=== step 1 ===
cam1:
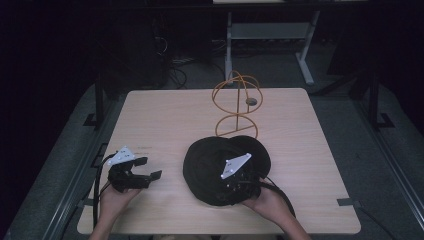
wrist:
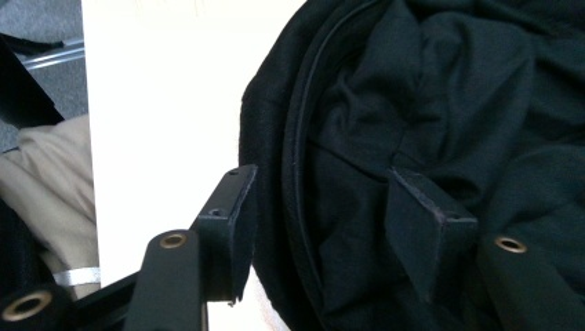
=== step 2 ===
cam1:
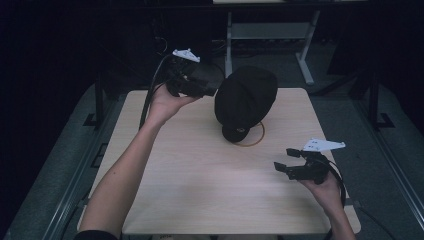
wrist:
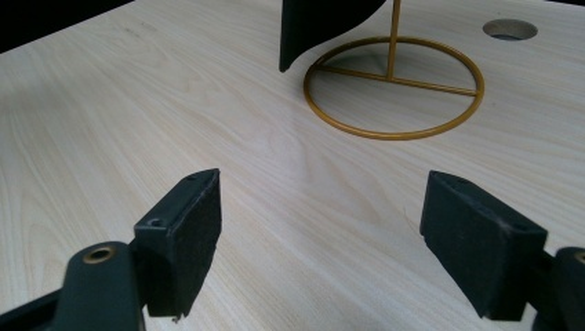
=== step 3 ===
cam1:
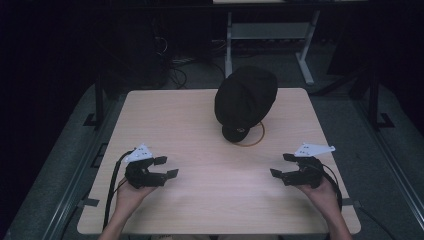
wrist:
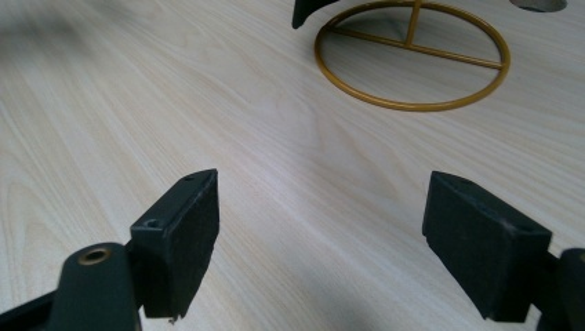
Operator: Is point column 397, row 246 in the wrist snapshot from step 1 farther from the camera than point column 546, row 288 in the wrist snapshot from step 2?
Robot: yes
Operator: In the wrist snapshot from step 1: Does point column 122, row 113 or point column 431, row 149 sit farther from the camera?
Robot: point column 122, row 113
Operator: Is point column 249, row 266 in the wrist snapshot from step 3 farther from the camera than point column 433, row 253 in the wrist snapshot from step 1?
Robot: yes
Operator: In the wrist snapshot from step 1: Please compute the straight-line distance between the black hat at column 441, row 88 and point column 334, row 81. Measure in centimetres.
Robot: ~4.5 cm
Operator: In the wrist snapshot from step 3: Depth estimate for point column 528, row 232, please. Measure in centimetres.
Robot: ~6.3 cm
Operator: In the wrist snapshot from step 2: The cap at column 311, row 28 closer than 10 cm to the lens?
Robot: no
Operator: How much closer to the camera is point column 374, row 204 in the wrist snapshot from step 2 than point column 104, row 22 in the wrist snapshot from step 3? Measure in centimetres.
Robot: 12.9 cm
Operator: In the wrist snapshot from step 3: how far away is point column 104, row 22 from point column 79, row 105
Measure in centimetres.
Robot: ~13.6 cm
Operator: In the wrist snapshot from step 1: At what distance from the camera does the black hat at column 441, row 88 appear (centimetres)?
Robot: ~12.4 cm
